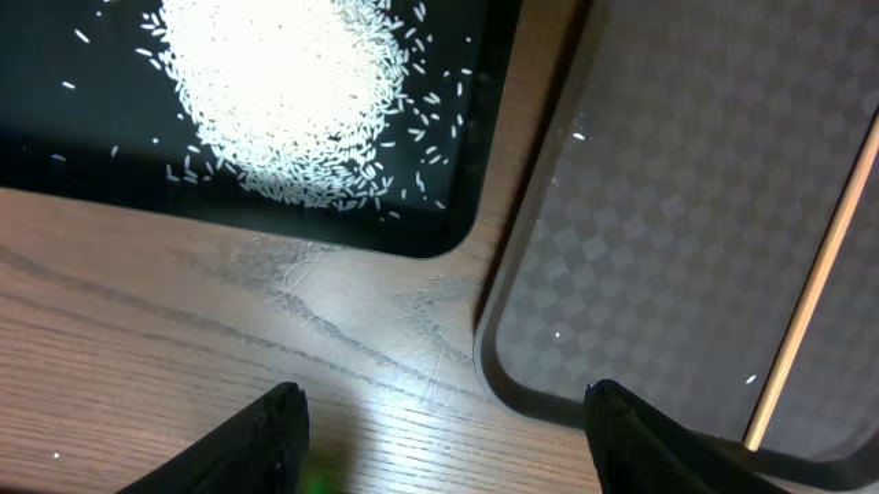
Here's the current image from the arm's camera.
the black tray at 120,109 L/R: left
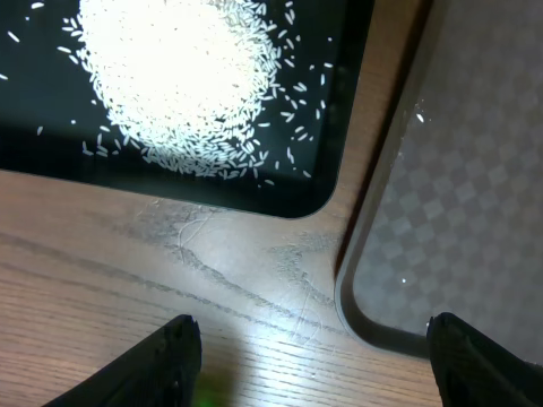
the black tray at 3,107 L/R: left
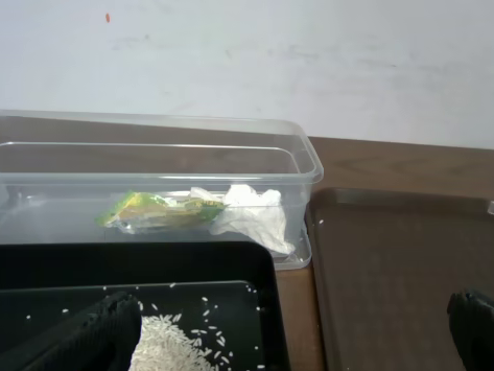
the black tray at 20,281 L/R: left
